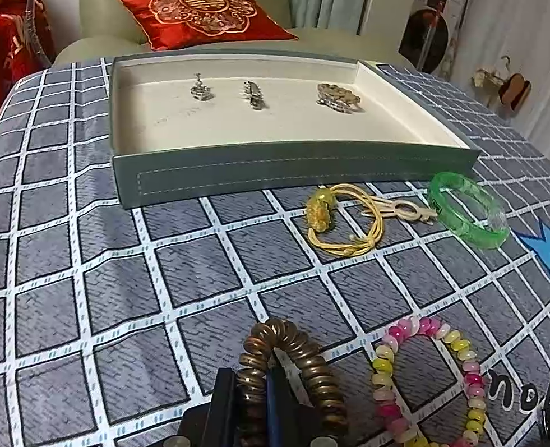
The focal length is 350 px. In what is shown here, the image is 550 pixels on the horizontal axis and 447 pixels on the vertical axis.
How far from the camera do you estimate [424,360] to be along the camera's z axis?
14.4 cm

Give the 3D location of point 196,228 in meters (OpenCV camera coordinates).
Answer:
(-0.042, 0.002, 0.182)

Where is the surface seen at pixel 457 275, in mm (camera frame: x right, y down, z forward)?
(113, 28, 192)

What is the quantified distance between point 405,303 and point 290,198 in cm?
9.3

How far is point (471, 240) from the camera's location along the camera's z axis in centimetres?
21.8

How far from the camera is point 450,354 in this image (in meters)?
0.149

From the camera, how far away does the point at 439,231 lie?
221 mm

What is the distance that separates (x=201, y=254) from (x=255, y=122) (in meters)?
0.147

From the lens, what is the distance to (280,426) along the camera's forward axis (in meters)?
0.079

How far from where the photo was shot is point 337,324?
0.152 m

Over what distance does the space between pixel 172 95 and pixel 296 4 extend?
4.132 feet

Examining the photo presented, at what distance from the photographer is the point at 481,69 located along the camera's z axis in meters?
1.815

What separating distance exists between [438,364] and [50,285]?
0.194m

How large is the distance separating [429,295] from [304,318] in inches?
3.02

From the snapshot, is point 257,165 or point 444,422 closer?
point 444,422

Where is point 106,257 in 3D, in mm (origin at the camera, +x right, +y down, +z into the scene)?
(-83, 14, 156)

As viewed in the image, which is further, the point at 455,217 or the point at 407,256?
the point at 455,217

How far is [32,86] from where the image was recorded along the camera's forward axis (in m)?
0.313

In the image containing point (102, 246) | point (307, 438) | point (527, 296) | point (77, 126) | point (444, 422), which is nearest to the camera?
point (307, 438)

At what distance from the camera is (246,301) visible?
0.153m

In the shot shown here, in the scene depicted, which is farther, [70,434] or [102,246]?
[102,246]

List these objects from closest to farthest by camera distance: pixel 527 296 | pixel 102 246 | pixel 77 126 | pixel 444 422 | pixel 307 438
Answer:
1. pixel 307 438
2. pixel 444 422
3. pixel 102 246
4. pixel 527 296
5. pixel 77 126
